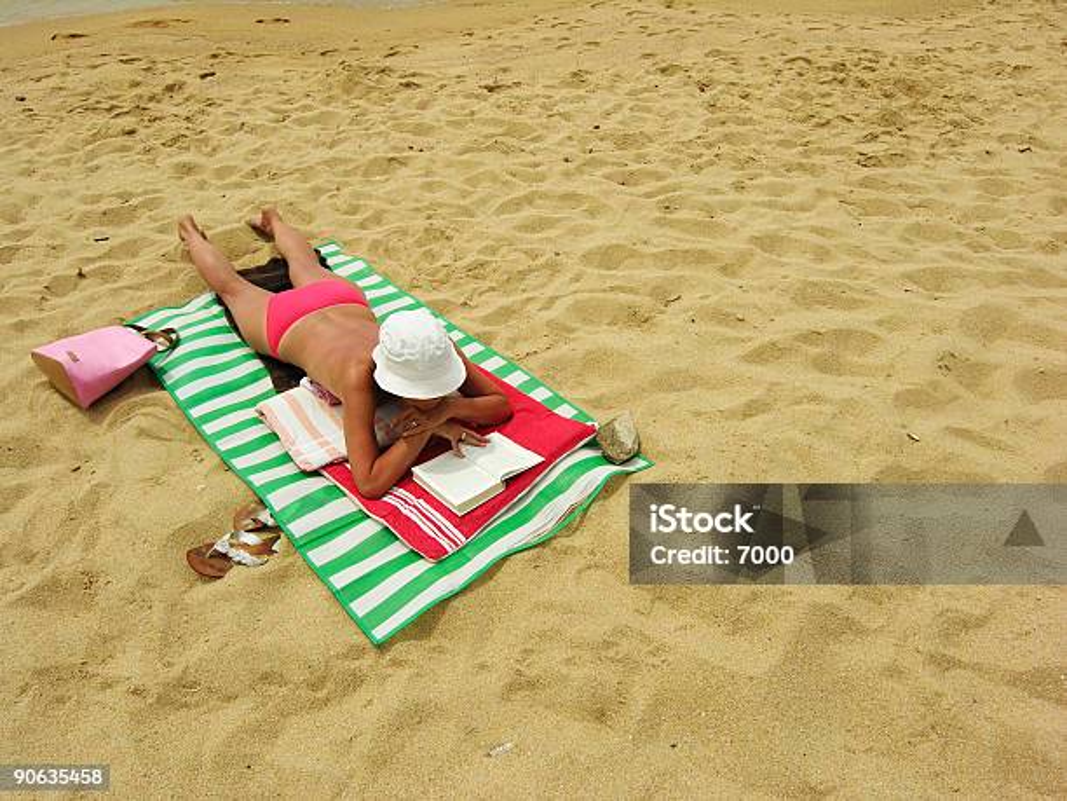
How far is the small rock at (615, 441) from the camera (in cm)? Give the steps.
Endpoints: (609, 417), (630, 460)
Real size ≈ 18.8 cm
Size in pixels = √((630 - 609)² + (460 - 417)²) = 48 px
Focal length ≈ 780 px
Depth = focal length · real size / size in pixels = 780 · 18.8 / 48 = 305.5 cm
